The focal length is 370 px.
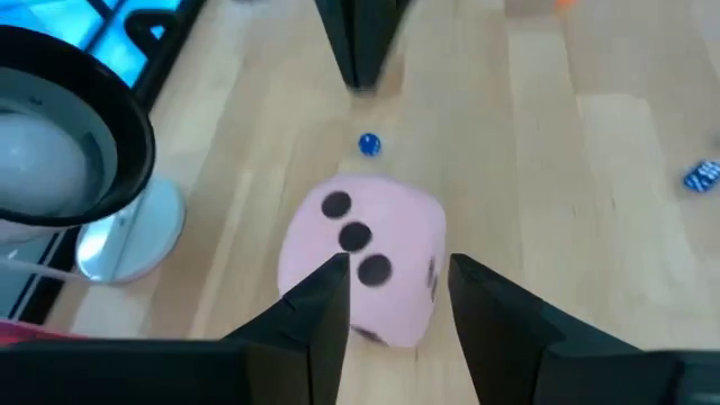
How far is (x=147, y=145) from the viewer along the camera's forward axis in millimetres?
242

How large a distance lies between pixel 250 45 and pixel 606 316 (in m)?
0.437

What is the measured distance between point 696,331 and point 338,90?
0.321 meters

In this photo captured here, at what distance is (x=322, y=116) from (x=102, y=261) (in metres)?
0.228

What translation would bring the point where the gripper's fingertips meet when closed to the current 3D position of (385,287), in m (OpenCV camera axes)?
(0.001, 0.021, 0.069)

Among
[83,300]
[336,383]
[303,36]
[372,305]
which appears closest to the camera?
[336,383]

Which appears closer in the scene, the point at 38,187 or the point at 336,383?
the point at 336,383

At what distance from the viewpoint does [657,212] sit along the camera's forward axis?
235 millimetres

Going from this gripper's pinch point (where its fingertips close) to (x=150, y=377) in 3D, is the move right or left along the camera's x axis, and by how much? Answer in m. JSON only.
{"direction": "left", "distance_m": 0.032}

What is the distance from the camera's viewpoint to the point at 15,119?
201 mm

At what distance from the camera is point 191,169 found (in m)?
0.353

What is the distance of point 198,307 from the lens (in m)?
0.278

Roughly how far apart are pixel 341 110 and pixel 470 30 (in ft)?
0.497

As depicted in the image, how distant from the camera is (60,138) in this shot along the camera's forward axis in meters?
0.205

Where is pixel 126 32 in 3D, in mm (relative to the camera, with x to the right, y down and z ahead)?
(-330, -243, 502)

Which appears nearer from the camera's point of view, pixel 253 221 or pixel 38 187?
pixel 38 187

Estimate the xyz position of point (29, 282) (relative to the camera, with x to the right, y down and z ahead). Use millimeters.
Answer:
(-297, 68, 321)

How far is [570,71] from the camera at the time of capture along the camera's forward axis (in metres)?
0.305

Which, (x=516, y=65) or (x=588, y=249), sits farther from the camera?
(x=516, y=65)

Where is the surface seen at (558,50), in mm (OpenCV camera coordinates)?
(173, -138, 319)

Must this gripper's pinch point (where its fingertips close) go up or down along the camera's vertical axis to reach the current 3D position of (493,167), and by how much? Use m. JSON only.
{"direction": "up", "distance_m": 0.049}

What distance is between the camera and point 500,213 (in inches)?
10.23

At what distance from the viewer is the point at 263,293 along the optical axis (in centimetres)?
27.2

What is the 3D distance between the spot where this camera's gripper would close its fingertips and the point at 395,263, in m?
0.072

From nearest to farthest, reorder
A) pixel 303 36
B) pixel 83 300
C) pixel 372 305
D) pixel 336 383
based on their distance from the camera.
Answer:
pixel 336 383 → pixel 372 305 → pixel 83 300 → pixel 303 36

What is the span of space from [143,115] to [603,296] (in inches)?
12.44

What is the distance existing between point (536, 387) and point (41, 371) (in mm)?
69
